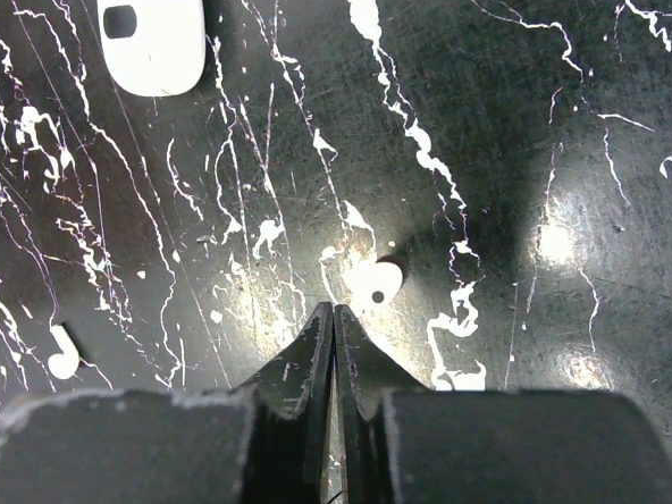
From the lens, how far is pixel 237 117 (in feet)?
0.638

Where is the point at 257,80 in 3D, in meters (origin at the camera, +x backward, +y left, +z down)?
(-0.187, 0.033, -0.072)

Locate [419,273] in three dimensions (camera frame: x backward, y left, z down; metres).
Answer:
(-0.182, -0.034, 0.009)

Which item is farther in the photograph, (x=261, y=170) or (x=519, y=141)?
(x=261, y=170)

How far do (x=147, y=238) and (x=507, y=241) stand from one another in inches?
6.82

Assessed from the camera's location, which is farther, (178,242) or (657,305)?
(178,242)

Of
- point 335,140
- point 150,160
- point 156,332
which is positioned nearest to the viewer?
point 335,140

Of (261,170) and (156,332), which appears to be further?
(156,332)

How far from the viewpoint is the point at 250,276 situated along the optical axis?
0.693 ft

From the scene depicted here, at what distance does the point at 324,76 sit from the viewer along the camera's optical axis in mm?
177

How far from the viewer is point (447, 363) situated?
18.7 cm

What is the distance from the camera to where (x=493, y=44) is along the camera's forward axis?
0.154 m

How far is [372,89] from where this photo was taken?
17.2 cm

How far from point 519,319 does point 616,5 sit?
0.111 meters

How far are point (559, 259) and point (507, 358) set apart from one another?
0.146 ft

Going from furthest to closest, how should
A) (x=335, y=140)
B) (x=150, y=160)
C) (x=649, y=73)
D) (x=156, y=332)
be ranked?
1. (x=156, y=332)
2. (x=150, y=160)
3. (x=335, y=140)
4. (x=649, y=73)

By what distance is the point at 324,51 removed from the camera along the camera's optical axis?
175 millimetres

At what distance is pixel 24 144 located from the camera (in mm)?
244

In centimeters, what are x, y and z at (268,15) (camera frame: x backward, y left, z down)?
(-17.9, 2.7, -9.6)

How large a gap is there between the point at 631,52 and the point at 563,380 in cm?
11.8

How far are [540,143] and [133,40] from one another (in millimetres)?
161

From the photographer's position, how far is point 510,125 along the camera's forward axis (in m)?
0.158

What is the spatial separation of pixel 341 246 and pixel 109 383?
176 millimetres
